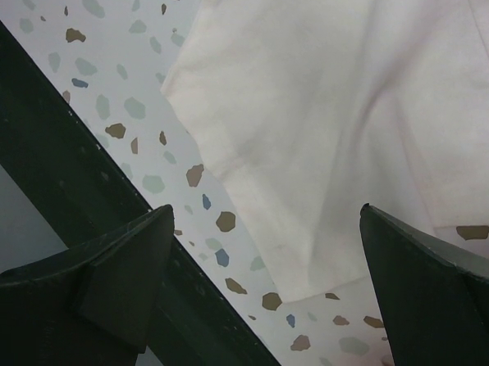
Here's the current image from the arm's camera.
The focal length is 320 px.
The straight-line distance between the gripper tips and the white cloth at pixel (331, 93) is 8.0 centimetres.
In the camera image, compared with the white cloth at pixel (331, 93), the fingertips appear lower.
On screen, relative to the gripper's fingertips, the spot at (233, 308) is lower.
